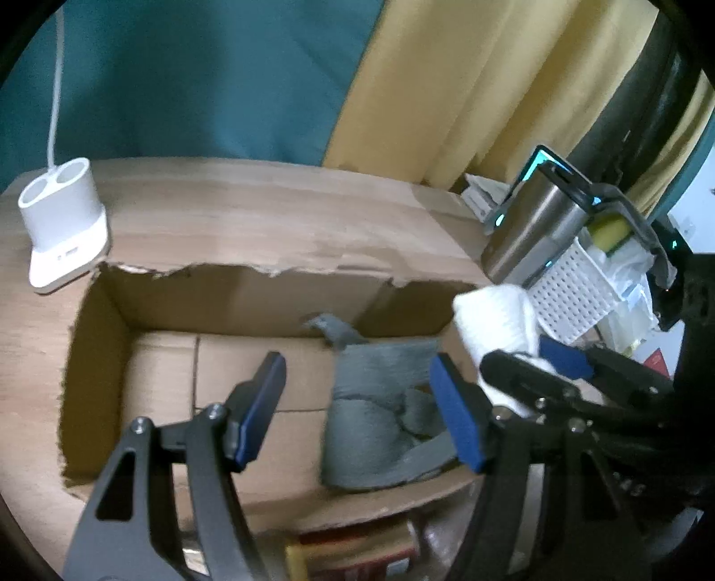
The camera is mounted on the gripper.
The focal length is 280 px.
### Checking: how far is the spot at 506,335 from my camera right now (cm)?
12.6 centimeters

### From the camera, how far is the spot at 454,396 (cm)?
8.7 centimeters

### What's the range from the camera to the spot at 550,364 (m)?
0.120 meters

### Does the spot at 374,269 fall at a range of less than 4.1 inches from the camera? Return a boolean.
False

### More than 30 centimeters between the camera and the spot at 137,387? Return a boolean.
False

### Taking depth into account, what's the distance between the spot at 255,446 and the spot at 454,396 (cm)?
6.9 centimeters

